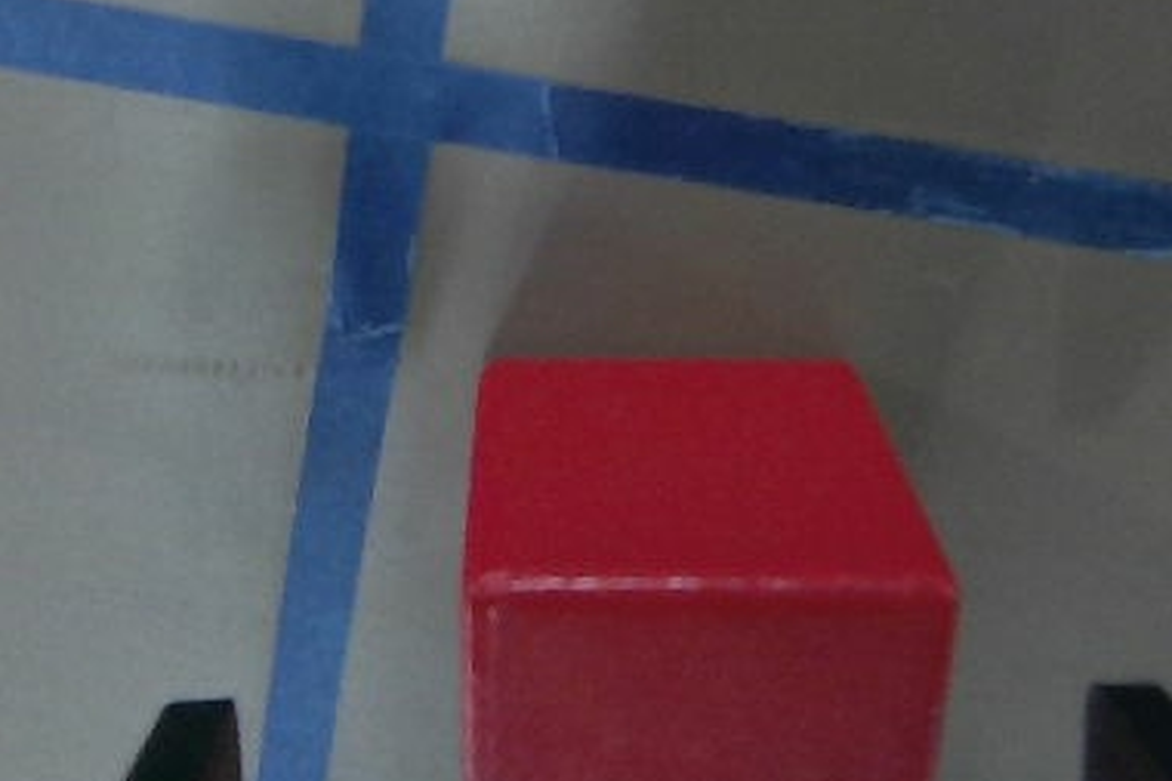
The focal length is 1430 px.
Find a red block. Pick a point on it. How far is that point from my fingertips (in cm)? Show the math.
Where the fingertips would meet: pixel (652, 729), depth ≈ 16.0 cm
Red block: pixel (713, 597), depth ≈ 14.3 cm
Ahead = object depth - fingertip depth = 14.3 - 16.0 = -1.7 cm
Right of the fingertips ≈ 0.5 cm
Down from the fingertips ≈ -1.9 cm
Total distance = √(ahead² + right² + down²) = √((-1.7)² + 0.5² + (-1.9)²) = 2.6 cm
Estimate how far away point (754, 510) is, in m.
0.155
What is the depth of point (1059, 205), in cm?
18.1
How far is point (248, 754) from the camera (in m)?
0.211
